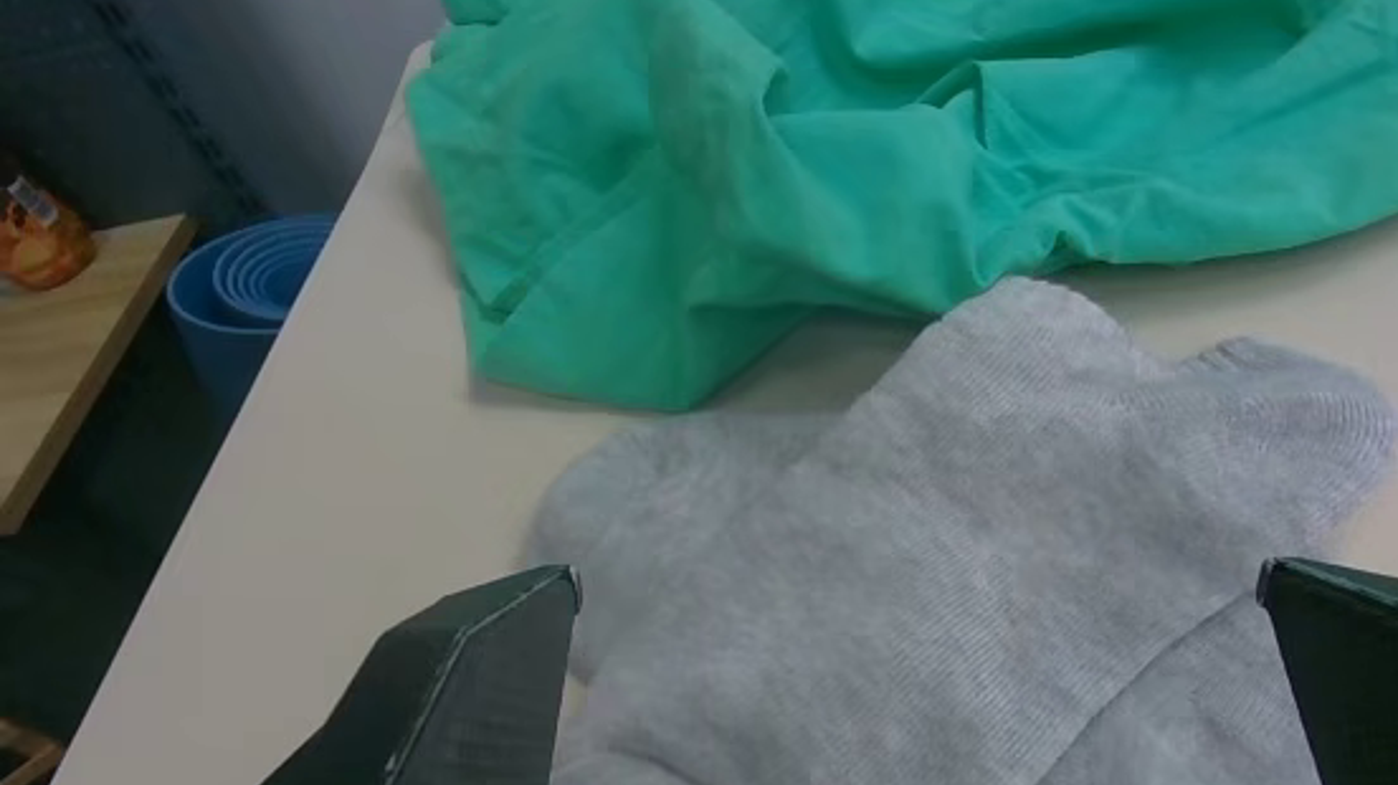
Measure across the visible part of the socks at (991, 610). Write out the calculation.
Actual span ≈ 14.3 cm
Opposite edges: (584, 698), (1332, 538)
Apparent span = √((1332 - 584)² + (698 - 538)²) = 765 px
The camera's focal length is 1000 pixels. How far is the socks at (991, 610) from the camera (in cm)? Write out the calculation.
Depth = focal length · actual span / apparent span = 1000 · 14.3 / 765 = 18.7 cm
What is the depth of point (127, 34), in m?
0.88
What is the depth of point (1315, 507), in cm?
17.6
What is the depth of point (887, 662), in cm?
17.4
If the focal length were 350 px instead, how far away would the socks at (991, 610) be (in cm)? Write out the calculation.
Depth = focal length · actual span / apparent span = 350 · 14.3 / 765 = 6.5 cm
